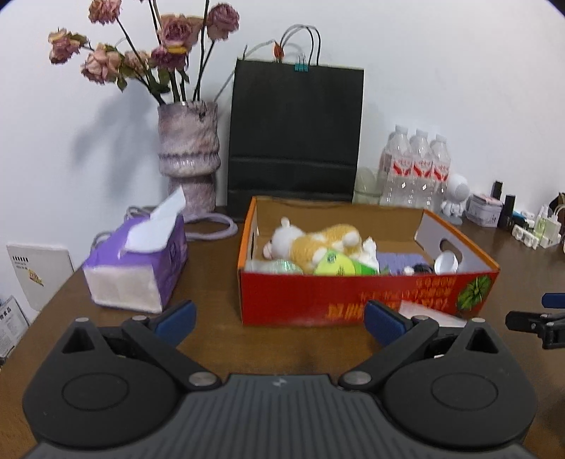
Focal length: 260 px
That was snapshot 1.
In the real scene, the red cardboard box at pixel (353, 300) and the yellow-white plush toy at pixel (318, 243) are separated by 4in, point to point.
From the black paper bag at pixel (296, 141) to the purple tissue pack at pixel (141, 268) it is 14in.
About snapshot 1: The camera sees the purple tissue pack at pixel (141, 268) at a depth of 10in.
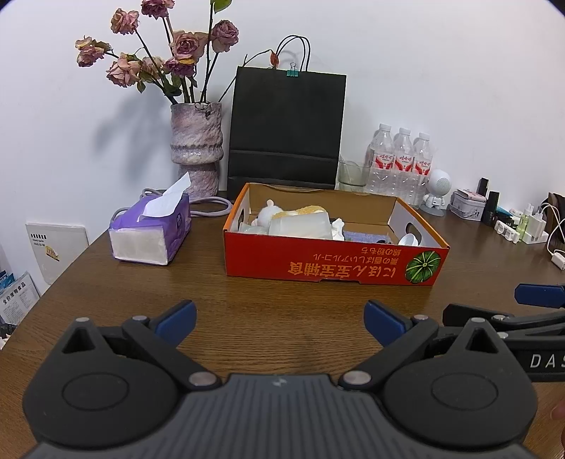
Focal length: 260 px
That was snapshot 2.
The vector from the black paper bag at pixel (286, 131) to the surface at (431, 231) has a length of 15in.
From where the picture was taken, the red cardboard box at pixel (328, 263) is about 14in away.
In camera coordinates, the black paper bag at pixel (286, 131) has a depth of 22in.
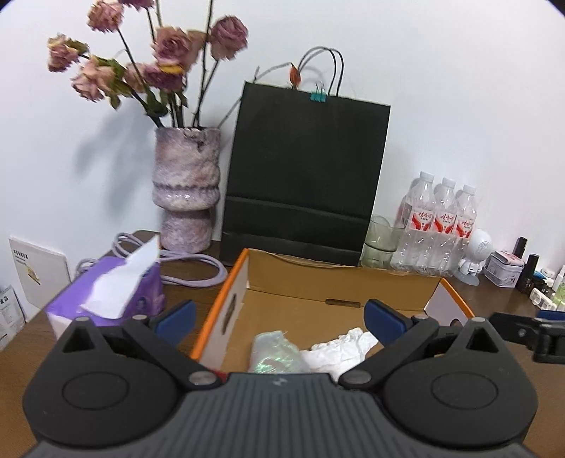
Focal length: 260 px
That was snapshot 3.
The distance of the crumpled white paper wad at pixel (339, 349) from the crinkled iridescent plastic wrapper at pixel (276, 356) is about 4in.
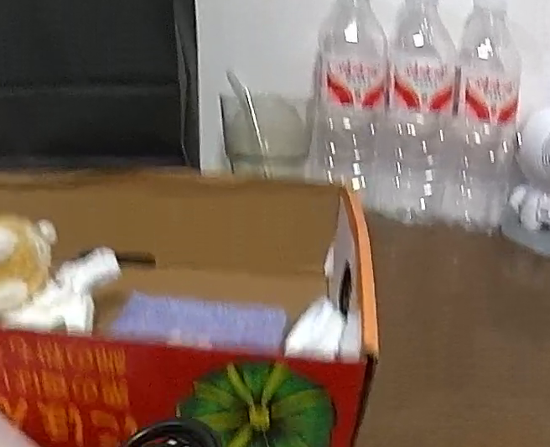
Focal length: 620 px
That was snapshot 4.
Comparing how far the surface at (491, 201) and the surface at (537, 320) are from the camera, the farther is the surface at (491, 201).
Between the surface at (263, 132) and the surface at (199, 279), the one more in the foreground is the surface at (199, 279).
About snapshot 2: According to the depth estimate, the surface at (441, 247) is 14in from the camera.
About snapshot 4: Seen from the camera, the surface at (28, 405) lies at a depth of 9in.
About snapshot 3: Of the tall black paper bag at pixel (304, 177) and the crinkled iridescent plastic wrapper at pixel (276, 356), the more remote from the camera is the tall black paper bag.
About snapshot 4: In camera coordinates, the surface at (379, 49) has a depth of 21in.
